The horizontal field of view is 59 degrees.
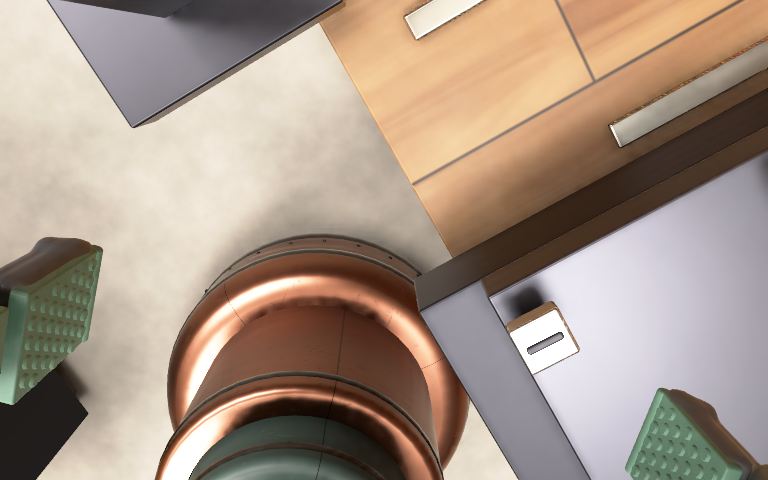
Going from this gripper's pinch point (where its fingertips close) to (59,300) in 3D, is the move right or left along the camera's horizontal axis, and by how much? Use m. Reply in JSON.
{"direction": "left", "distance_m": 0.066}

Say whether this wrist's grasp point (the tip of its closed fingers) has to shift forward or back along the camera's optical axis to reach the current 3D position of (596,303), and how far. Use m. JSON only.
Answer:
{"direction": "forward", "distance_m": 0.195}

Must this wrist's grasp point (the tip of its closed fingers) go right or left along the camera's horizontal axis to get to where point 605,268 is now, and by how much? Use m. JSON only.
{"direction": "right", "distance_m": 0.118}

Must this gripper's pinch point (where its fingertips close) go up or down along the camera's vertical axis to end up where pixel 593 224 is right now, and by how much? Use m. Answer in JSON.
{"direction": "up", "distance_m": 0.039}

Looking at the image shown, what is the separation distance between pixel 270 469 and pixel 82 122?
0.758 metres

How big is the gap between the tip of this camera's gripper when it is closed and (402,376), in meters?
0.813

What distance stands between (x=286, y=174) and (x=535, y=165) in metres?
0.835

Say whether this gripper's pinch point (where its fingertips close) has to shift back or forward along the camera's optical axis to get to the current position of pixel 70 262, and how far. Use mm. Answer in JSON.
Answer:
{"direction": "back", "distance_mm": 22}

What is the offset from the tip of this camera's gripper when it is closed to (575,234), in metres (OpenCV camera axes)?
(0.107, -0.033, 0.206)

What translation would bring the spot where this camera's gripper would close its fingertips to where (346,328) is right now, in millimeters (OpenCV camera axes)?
(-54, 101, 837)

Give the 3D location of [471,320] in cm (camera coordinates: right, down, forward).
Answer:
(5.1, 4.7, 39.6)

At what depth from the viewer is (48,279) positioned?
0.442 ft

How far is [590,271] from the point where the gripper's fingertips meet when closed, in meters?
0.221

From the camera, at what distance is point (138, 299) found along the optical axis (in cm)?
127.9

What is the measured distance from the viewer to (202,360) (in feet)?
3.597

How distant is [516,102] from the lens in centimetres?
42.3

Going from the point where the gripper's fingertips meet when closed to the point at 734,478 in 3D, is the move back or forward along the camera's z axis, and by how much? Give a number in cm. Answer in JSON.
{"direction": "back", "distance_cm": 2.9}

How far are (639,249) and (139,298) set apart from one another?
1103 millimetres

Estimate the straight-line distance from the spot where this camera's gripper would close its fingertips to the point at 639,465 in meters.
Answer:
0.070

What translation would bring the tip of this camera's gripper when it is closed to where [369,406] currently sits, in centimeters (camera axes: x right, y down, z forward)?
(-1.6, 17.2, 65.8)
